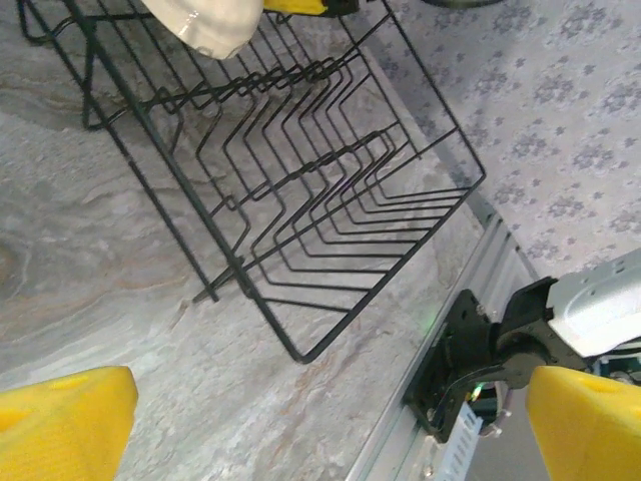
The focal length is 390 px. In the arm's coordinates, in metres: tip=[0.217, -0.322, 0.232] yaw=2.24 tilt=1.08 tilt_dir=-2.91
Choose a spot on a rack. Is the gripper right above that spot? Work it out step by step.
Rack: at (310, 179)
Where the gripper would land: (119, 421)
Error right in the picture ≈ 0.136 m
Error up in the picture ≈ 0.240 m
Picture right, in the arm's axes = (cos(yaw), sin(yaw)) = (cos(2.24), sin(2.24)) = (-0.620, 0.784)
Picture up, in the arm's axes = (-sin(yaw), cos(yaw)) = (-0.784, -0.620)
Move = error right × picture right + error up × picture up = 0.136 × (-0.620, 0.784) + 0.240 × (-0.784, -0.620) = (-0.272, -0.042) m
New position = tip + move = (0.217, -0.322) + (-0.272, -0.042) = (-0.055, -0.364) m
Distance to move = √((-0.272)² + (-0.042)²) = 0.275 m
Lined up (within 0.02 m)? 0.275 ≥ 0.02, so no
